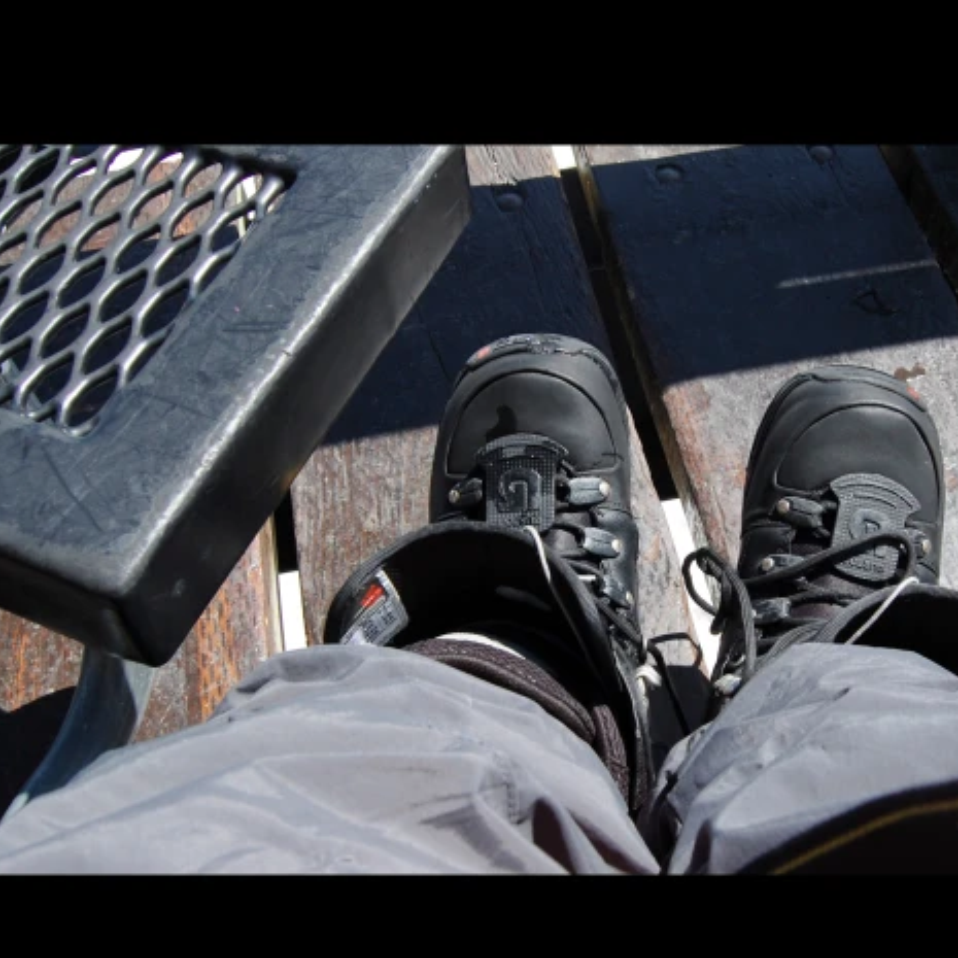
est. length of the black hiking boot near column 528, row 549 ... 0.268 m
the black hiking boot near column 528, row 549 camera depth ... 0.810 m
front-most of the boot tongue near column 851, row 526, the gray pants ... the gray pants
